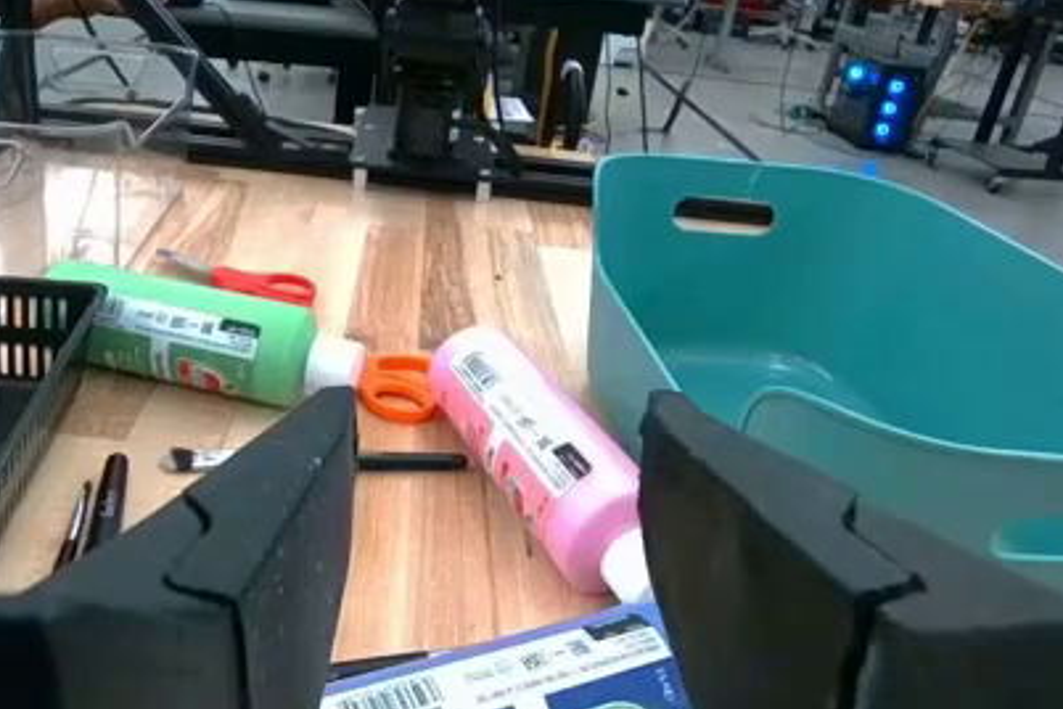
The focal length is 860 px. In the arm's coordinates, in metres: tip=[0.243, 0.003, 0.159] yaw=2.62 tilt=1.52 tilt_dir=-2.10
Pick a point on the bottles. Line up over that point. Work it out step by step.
Bottles: pixel (530, 448)
Going straight down, the gripper lands: below the image
Error right in the image ~ 0.053 m
Error up in the image ~ 0.195 m
Image right, in the arm's axes = (cos(yaw), sin(yaw)) = (cos(2.62), sin(2.62)) = (-0.867, 0.498)
Image up, in the arm's axes = (-sin(yaw), cos(yaw)) = (-0.498, -0.867)
Move = error right * image right + error up * image up = 0.053 * (-0.867, 0.498) + 0.195 * (-0.498, -0.867) = (-0.143, -0.143) m
Target = tip + move = (0.243, 0.003) + (-0.143, -0.143) = (0.100, -0.140) m
Length of the move = sqrt((-0.143)**2 + (-0.143)**2) = 0.202 m
Lined up already (within 0.02 m)? 0.202 >= 0.02, so no
